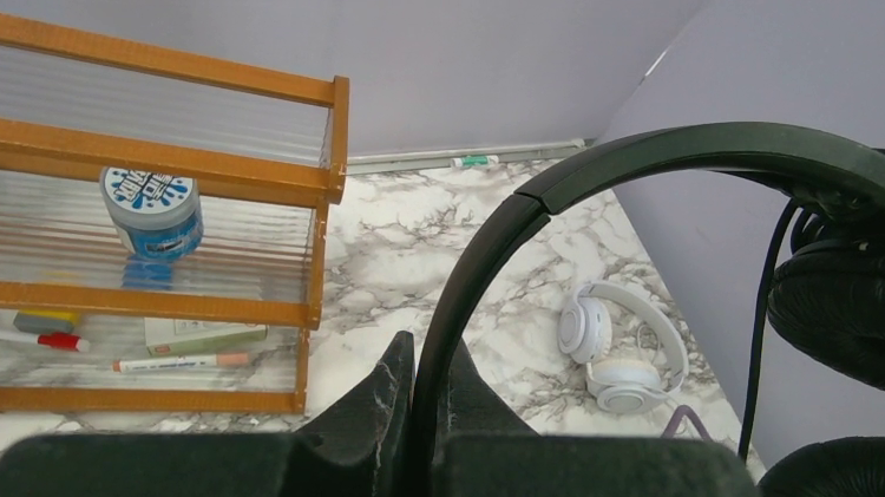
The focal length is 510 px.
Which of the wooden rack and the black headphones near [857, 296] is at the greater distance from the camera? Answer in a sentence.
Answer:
Between the black headphones near [857, 296] and the wooden rack, the one that lies farther from the camera is the wooden rack.
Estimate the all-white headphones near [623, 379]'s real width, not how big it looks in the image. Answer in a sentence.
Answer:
The real-world width of the all-white headphones near [623, 379] is close to 18.7 cm.
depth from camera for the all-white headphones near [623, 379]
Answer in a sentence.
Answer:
By my estimate, the all-white headphones near [623, 379] are 63.2 cm from the camera.
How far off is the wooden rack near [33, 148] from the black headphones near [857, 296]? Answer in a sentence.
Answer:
The straight-line distance between the black headphones near [857, 296] and the wooden rack near [33, 148] is 39.3 cm.
